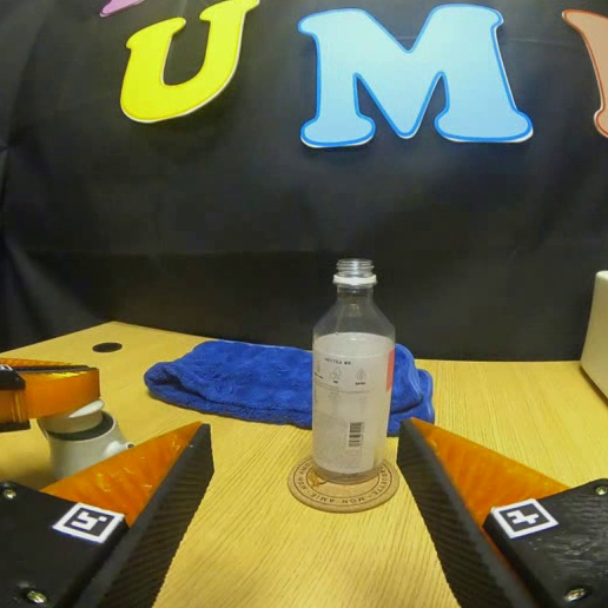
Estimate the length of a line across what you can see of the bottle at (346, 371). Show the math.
Physical size ≈ 5.6 cm
Edge pixels: (312, 371), (392, 371)
Size in pixels = 392 − 312 = 80 px
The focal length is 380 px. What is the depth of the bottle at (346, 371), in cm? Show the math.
Depth = focal length × physical size ÷ size in pixels = 380 × 5.6 ÷ 80 = 26.6 cm
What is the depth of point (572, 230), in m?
0.460
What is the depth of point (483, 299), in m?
0.527
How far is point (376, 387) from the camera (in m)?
0.246
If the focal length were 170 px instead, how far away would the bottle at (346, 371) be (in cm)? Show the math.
Depth = focal length × physical size ÷ size in pixels = 170 × 5.6 ÷ 80 = 11.9 cm
